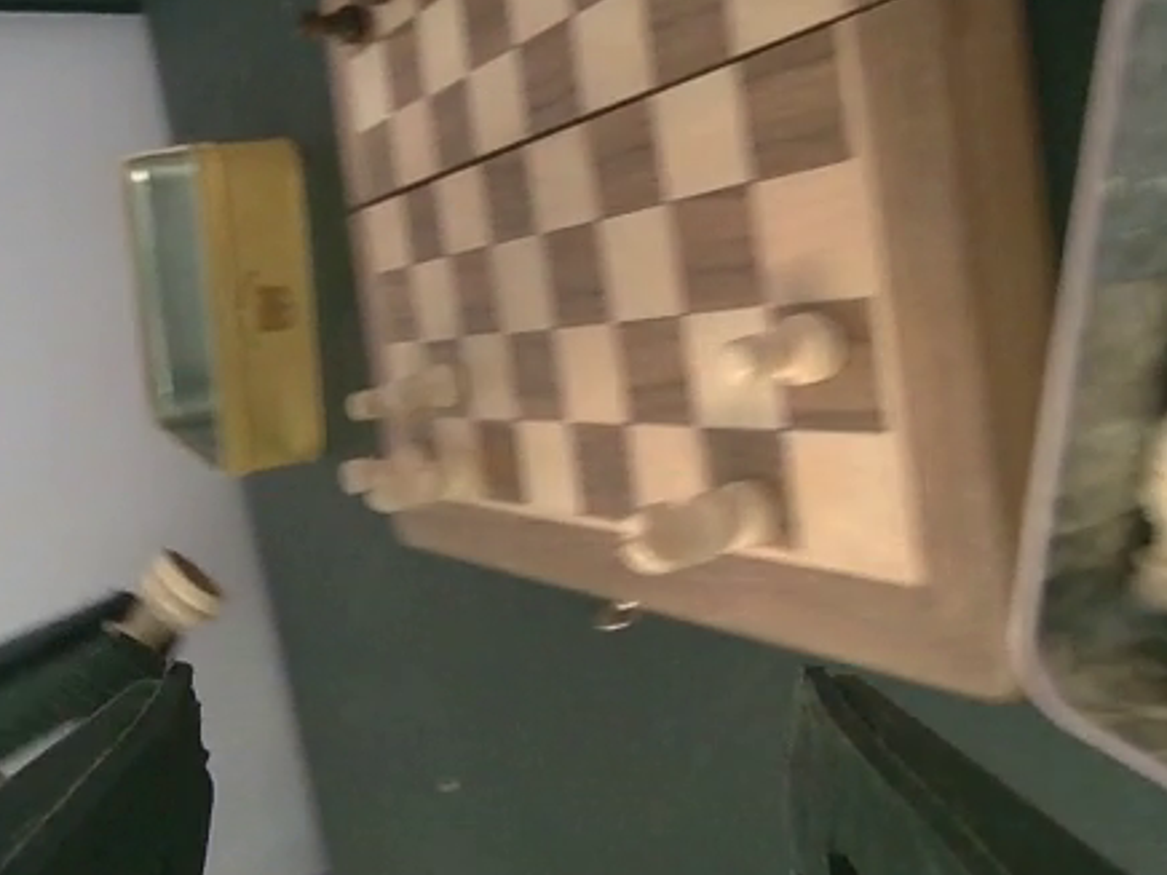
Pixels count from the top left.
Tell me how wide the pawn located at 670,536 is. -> 1.5 cm.
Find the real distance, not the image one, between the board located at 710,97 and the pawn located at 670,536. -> 10.6 cm.
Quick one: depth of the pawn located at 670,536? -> 24.4 cm.
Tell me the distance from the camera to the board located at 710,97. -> 25.3 cm.
